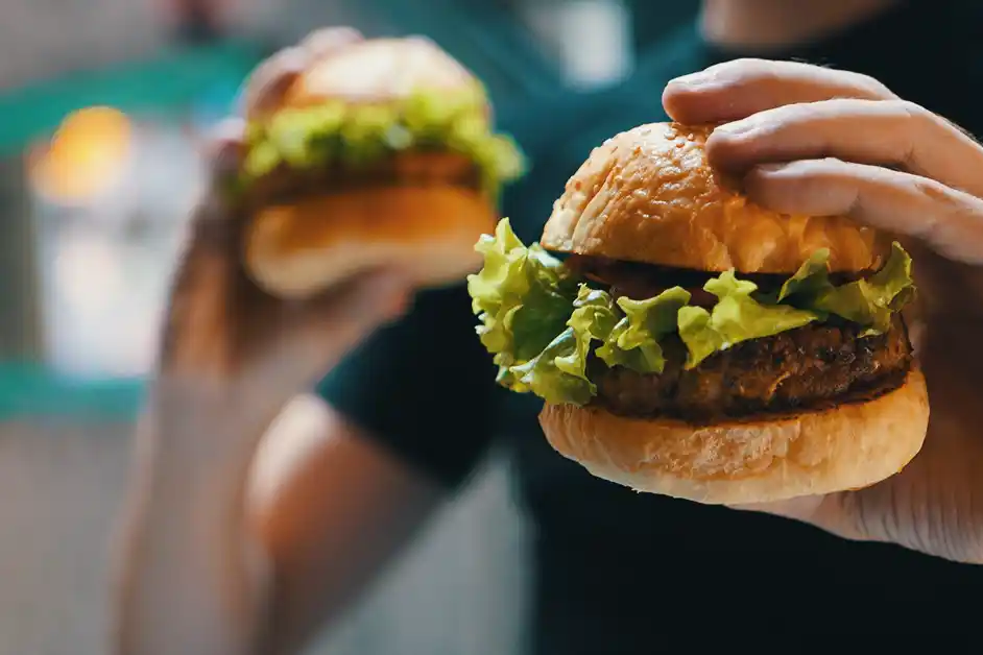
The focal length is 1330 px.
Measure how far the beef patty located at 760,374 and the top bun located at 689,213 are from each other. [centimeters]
4.8 cm.

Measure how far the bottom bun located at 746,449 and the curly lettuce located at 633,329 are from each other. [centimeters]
4.4 cm.

